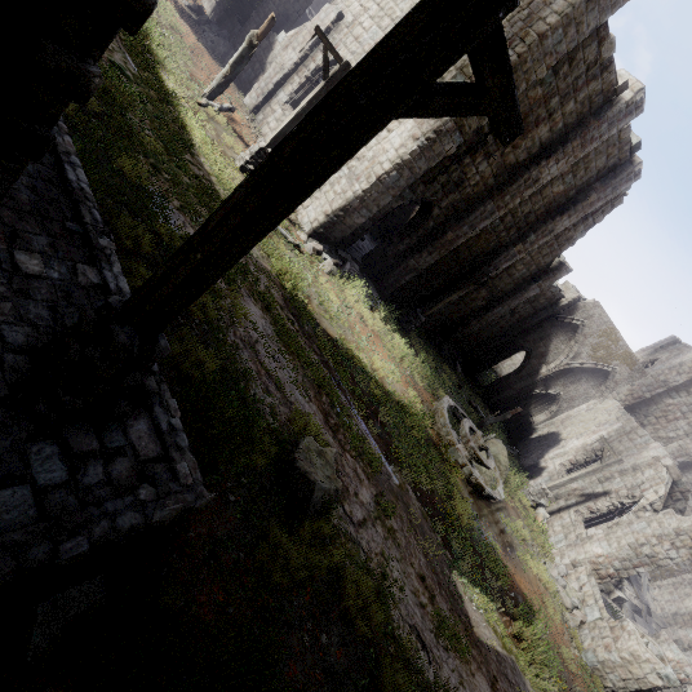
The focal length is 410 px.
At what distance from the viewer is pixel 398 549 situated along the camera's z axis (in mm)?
8532

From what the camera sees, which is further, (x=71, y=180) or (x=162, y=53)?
(x=162, y=53)

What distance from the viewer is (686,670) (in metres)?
16.9

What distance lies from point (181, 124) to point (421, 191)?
29.4 ft

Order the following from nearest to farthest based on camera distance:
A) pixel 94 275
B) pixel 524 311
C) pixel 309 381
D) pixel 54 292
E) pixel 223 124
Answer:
pixel 54 292 → pixel 94 275 → pixel 309 381 → pixel 223 124 → pixel 524 311

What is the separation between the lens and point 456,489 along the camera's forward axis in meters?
12.5

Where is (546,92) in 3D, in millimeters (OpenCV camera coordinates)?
(6880, -8702, 14733)

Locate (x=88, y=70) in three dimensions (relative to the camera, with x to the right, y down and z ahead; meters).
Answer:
(-1.91, -2.03, 3.03)

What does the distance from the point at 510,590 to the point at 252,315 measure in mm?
10806

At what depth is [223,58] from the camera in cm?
2240

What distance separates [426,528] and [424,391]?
7408mm

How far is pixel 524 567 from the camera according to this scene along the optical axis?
14.0 metres

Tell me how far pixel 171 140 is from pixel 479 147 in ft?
35.6

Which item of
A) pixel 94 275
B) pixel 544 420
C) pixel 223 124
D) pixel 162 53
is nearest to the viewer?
pixel 94 275

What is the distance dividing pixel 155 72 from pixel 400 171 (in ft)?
27.7

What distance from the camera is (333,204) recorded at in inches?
617

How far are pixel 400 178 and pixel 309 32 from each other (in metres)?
10.2

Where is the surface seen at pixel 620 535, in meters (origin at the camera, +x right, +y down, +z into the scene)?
(11.41, 7.91, 17.47)

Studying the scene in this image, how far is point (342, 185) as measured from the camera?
15671 millimetres

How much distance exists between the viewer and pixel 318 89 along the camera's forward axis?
43.3 ft

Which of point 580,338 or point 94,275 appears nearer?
point 94,275

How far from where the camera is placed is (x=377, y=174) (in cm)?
1483

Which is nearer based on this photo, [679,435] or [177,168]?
[177,168]
